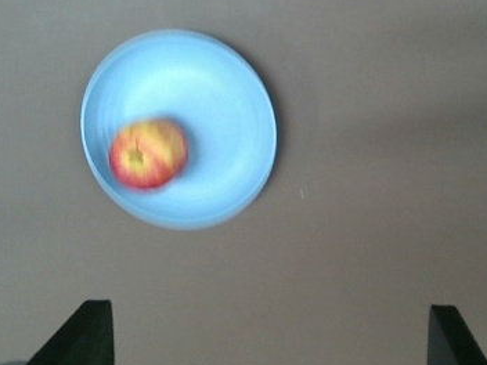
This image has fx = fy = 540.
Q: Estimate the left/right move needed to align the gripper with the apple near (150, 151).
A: 0.137 meters to the left
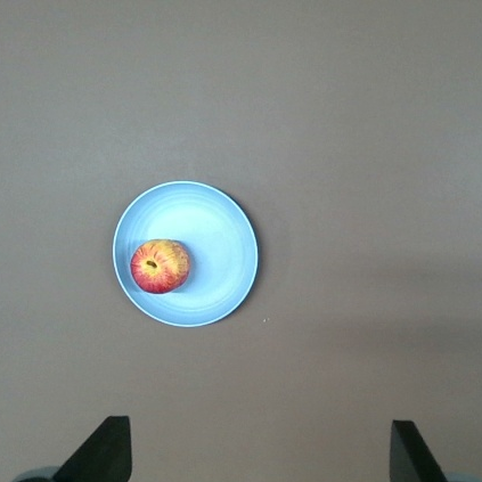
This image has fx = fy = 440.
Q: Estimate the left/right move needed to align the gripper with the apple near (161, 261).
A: 0.154 meters to the left
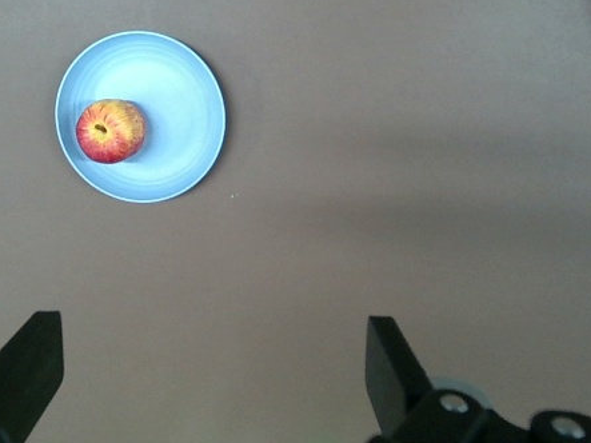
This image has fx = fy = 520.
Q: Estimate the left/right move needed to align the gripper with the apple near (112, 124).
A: 0.138 meters to the left
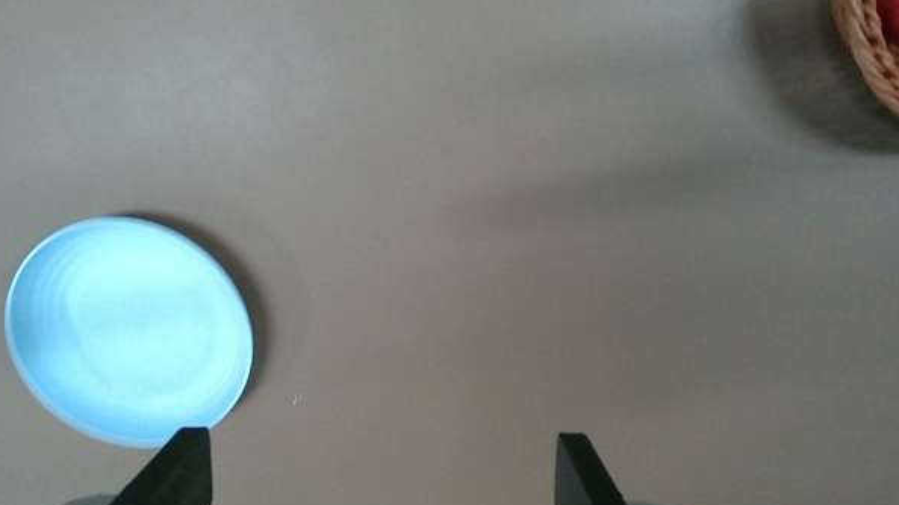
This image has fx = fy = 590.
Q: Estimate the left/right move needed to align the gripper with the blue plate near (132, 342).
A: 0.234 meters to the left
